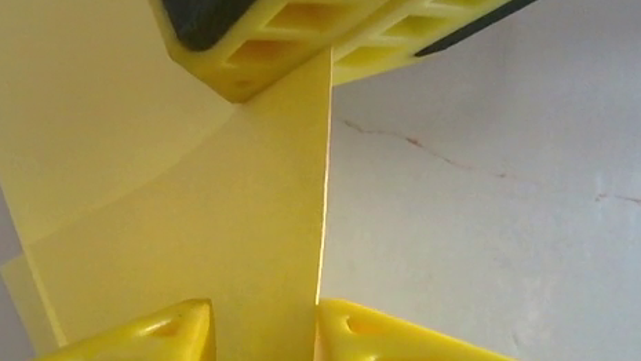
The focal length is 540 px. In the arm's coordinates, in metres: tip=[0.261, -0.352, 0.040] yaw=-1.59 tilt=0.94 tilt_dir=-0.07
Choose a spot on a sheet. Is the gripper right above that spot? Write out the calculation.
Sheet: pixel (185, 196)
Spot straight below the gripper: (257, 339)
Gap right in the image ~ -0.017 m
Gap up in the image ~ 0.033 m
Image right, in the arm's axes = (cos(yaw), sin(yaw)) = (cos(-1.59), sin(-1.59)) = (-0.019, -1.000)
Image up, in the arm's axes = (-sin(yaw), cos(yaw)) = (1.000, -0.019)
Move = gap right * image right + gap up * image up = -0.017 * (-0.019, -1.000) + 0.033 * (1.000, -0.019) = (0.033, 0.016) m
Target = tip + move = (0.261, -0.352) + (0.033, 0.016) = (0.294, -0.336) m
Length of the move = sqrt(0.033**2 + 0.016**2) = 0.037 m
Lined up (within 0.02 m)? 0.037 >= 0.02, so no
